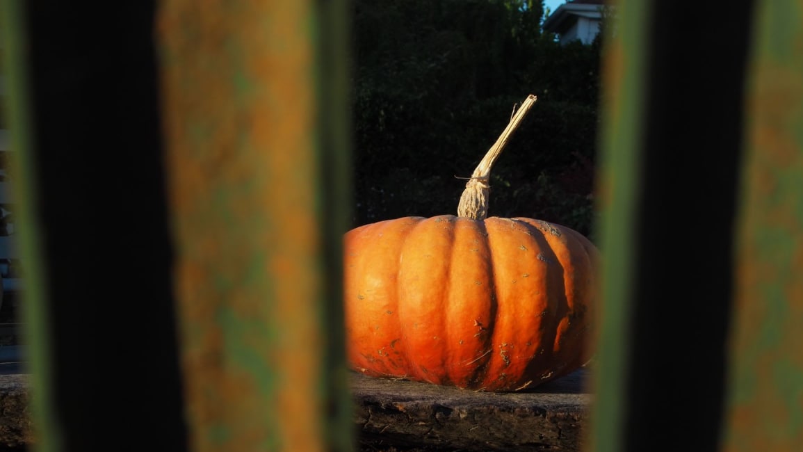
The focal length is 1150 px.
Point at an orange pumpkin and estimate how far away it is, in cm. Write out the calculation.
Location: (469, 296)
Endpoints: (346, 296), (591, 294)
Size in pixels = sqrt((591 - 346)^2 + (296 - 294)^2) = 245 px
Real size ≈ 25.6 cm
Depth = focal length * real size / size in pixels = 1150 * 25.6 / 245 = 120.2 cm
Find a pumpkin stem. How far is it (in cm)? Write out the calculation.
Location: (483, 170)
Endpoints: (464, 216), (530, 94)
Size in pixels = sqrt((530 - 464)^2 + (216 - 94)^2) = 139 px
Real size ≈ 15.8 cm
Depth = focal length * real size / size in pixels = 1150 * 15.8 / 139 = 130.7 cm
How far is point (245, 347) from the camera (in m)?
0.570
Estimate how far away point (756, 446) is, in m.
0.567
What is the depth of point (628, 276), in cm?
56.4
